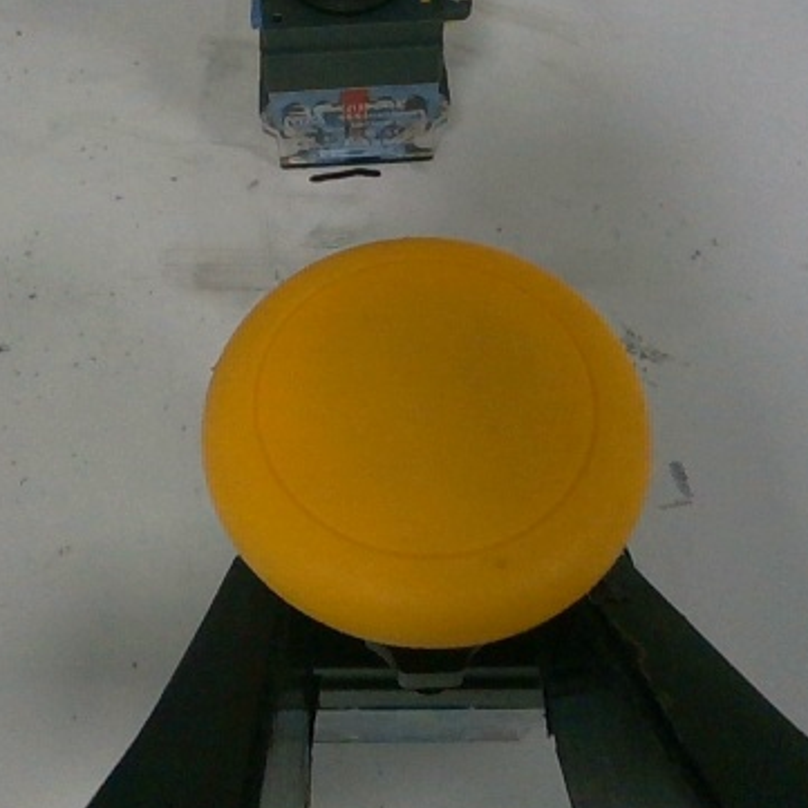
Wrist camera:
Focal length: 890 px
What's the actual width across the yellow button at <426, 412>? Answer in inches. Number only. 1.4
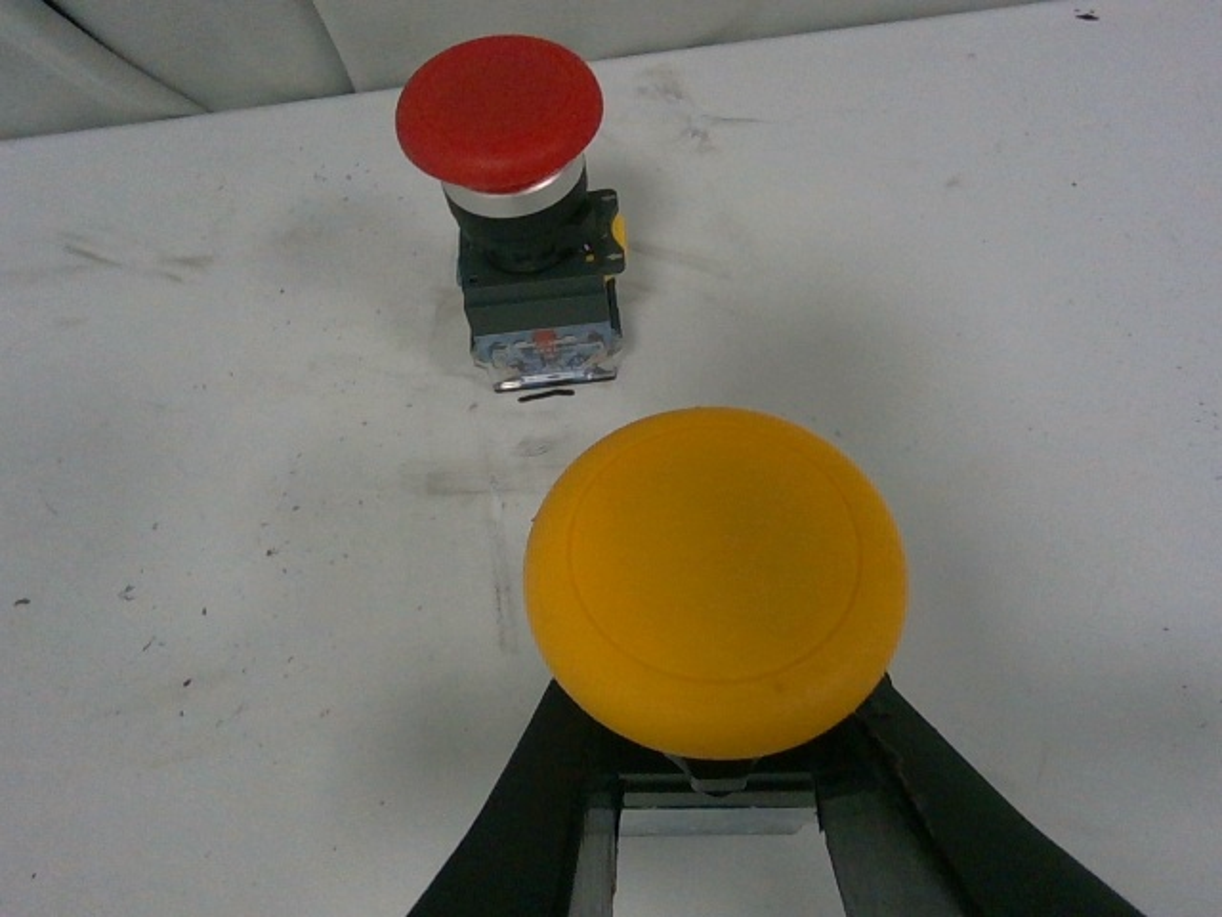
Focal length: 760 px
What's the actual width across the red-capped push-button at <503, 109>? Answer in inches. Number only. 1.5
